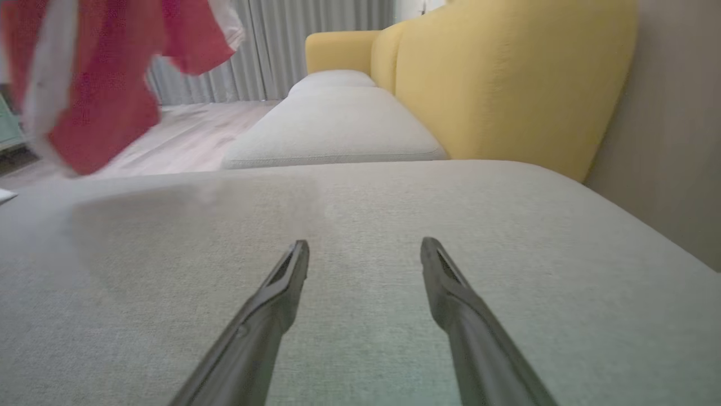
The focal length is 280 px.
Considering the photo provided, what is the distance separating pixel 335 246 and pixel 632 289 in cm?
25.3

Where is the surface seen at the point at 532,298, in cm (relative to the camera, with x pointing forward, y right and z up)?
(21.4, 13.3, -5.6)

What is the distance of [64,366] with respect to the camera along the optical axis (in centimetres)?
17.3

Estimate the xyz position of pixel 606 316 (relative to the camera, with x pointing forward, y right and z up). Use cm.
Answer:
(19.9, 18.2, -6.7)

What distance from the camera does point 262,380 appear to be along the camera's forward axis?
6.6cm

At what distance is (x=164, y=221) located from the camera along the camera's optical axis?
0.301m

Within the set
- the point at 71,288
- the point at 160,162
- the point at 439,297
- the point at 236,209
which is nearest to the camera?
the point at 439,297

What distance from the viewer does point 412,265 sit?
241 mm

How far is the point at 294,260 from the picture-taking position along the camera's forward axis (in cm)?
9.6

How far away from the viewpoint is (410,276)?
23.2 cm

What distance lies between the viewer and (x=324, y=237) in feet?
0.896

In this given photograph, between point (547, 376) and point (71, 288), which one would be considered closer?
point (547, 376)

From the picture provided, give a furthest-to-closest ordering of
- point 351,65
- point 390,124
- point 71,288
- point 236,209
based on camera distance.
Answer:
point 351,65, point 390,124, point 236,209, point 71,288

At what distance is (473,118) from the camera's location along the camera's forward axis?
0.611m

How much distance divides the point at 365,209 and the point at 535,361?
20.7cm

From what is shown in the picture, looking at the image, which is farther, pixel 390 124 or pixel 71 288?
pixel 390 124

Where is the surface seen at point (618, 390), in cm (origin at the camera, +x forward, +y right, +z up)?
(15.7, 15.4, -9.8)

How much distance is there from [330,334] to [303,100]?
1066 mm

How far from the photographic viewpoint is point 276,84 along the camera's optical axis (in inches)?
132.82

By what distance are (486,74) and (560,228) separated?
1.327 ft

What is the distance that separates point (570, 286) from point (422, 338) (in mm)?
136

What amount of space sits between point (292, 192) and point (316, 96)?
91.8cm

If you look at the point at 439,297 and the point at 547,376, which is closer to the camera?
the point at 439,297
